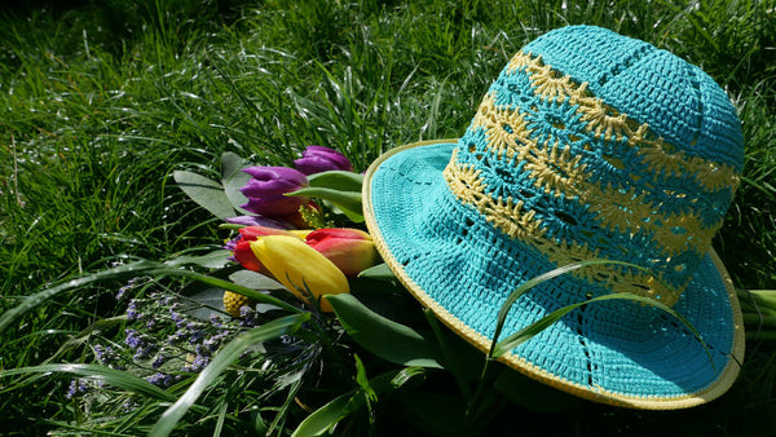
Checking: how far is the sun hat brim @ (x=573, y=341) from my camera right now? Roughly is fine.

About 67 centimetres.

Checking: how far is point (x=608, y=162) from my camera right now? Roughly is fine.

About 65 centimetres.

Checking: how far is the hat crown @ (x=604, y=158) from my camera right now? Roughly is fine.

About 65 centimetres.

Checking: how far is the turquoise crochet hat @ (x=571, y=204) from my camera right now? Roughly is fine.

About 67 centimetres.

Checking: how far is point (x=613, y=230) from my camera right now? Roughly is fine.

About 67 centimetres.

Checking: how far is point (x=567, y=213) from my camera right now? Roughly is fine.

About 67 centimetres.

